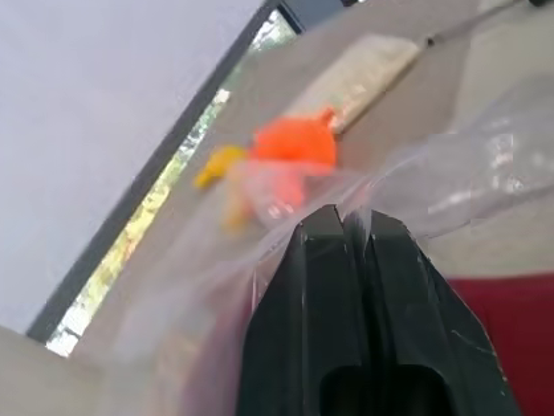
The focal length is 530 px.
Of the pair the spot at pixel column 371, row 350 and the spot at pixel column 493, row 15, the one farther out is the spot at pixel column 493, row 15.
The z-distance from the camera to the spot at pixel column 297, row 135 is 0.374 m.
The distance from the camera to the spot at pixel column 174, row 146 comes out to 0.834 m.
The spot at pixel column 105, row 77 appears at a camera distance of 0.749 m.
